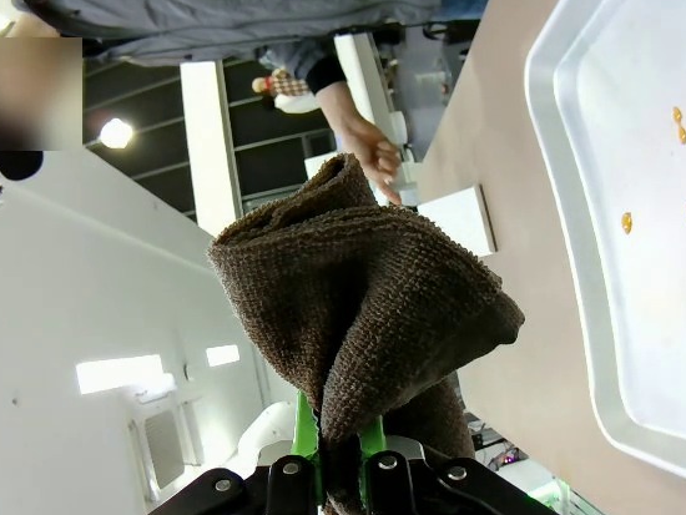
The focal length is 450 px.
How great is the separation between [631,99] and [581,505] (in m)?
0.75

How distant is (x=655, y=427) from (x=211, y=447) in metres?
3.95

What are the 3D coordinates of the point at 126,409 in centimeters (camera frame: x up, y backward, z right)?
(-94.6, -251.1, -135.1)

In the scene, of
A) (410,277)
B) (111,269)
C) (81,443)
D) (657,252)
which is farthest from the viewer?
(111,269)

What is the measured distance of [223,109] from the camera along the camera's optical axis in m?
6.27

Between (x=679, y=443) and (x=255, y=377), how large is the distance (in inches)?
219.86

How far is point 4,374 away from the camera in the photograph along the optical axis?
61.29 inches

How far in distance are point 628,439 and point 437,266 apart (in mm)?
328

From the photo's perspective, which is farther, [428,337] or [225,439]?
[225,439]

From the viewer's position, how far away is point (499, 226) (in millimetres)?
636

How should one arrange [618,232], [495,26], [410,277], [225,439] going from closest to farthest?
1. [410,277]
2. [618,232]
3. [495,26]
4. [225,439]

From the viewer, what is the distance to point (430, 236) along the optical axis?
112 mm

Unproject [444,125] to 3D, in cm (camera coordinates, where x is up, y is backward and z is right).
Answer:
(24.5, -80.6, 18.9)

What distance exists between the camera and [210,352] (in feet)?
13.90

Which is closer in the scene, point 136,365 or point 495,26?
point 495,26

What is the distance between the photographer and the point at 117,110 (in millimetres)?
5947

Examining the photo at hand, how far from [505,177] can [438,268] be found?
0.51 m

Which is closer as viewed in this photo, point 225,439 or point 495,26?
point 495,26

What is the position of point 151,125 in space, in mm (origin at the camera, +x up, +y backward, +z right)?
(1935, -5975, -2734)

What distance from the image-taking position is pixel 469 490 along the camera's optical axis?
3.39 inches

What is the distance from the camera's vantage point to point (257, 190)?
247.54 inches

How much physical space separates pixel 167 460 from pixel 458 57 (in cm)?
317.6

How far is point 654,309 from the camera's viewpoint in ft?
0.97
